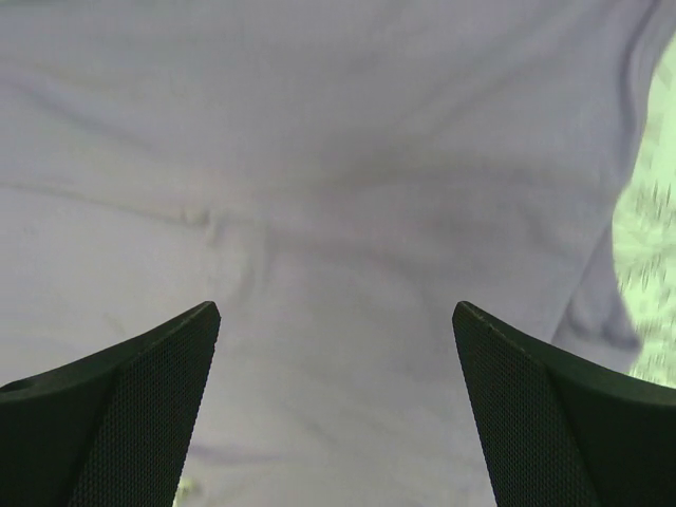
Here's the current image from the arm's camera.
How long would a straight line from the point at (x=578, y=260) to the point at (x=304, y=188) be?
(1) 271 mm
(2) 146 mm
2
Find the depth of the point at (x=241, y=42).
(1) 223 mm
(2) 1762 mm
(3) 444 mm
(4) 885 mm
1
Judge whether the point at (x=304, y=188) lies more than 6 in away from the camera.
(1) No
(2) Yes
2
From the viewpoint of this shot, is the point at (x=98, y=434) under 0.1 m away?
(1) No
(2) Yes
2
